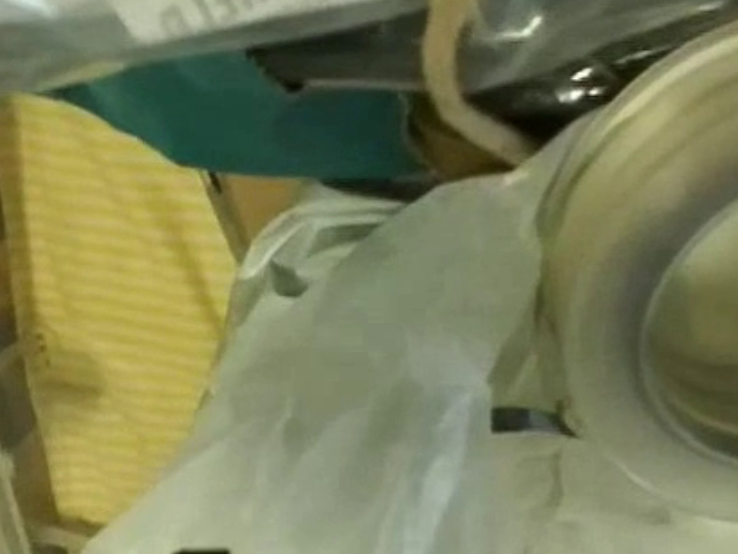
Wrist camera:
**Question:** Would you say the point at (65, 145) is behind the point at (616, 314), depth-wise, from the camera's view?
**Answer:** Yes

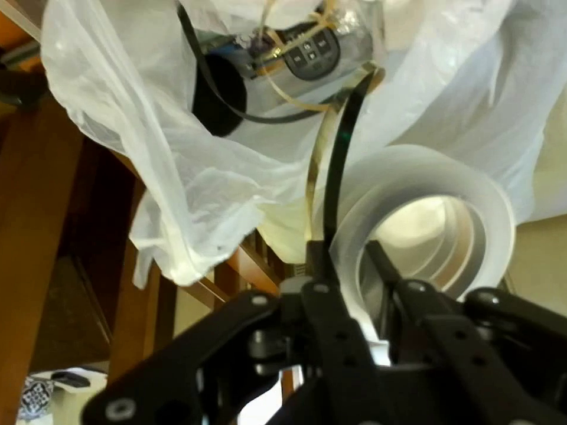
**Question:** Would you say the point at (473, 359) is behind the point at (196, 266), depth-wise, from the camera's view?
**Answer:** No

